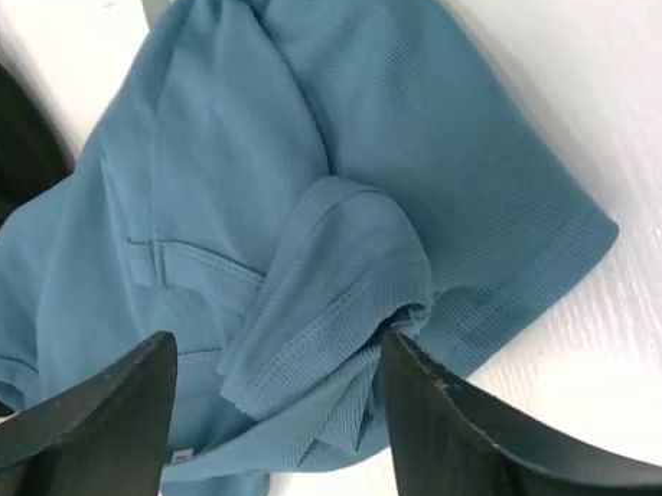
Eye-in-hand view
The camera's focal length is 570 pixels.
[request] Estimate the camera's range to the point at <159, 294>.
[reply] 25.3 cm.
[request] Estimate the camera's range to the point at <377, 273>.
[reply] 18.7 cm.
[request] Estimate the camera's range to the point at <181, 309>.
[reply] 24.9 cm.
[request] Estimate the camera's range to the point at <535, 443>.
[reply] 8.0 cm.
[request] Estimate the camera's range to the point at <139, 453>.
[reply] 10.6 cm.
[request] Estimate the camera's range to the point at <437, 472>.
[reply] 9.7 cm.
